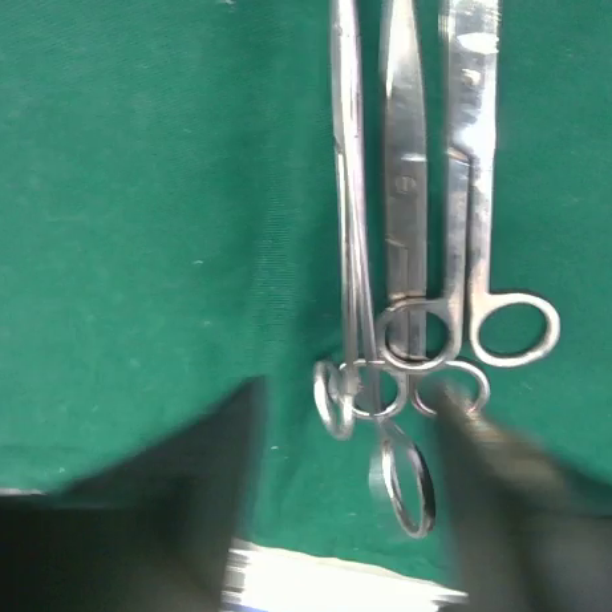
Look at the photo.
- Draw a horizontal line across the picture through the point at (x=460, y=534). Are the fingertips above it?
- Yes
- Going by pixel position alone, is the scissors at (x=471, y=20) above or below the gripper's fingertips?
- Above
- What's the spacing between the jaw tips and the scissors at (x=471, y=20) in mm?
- Around 96 mm
